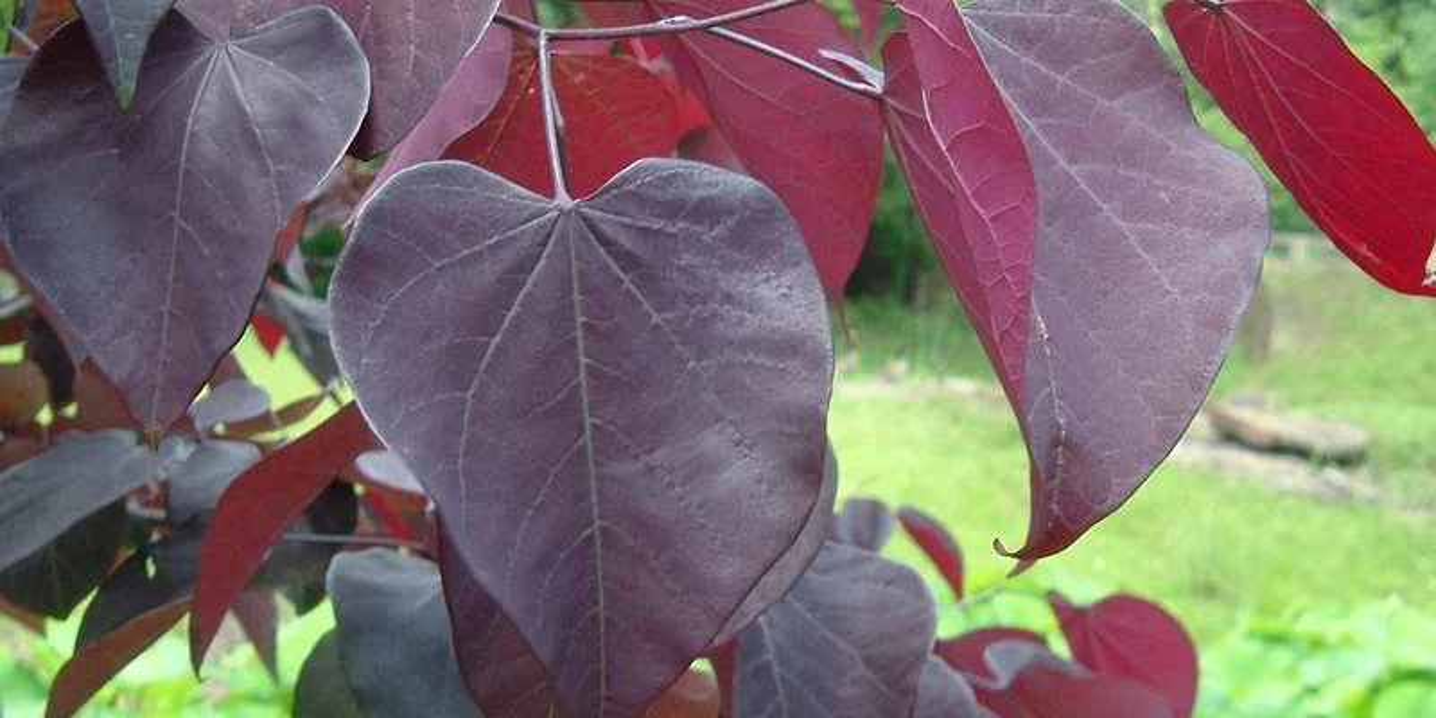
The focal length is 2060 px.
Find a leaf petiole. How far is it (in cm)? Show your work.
Position in the image: (551, 121)
Edge pixels: (541, 31), (562, 203)
Apparent span = √((562 − 541)² + (203 − 31)²) = 173 px
True span ≈ 3.3 cm
Distance = focal length × true span / apparent span = 2060 × 3.3 / 173 = 39.3 cm
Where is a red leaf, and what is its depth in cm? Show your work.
Position in the image: (266, 514)
Edge pixels: (191, 659), (352, 404)
Apparent span = √((352 − 191)² + (659 − 404)²) = 302 px
True span ≈ 6.3 cm
Distance = focal length × true span / apparent span = 2060 × 6.3 / 302 = 43.0 cm
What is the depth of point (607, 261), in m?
0.36
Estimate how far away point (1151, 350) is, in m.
0.36
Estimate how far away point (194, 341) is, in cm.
35.8
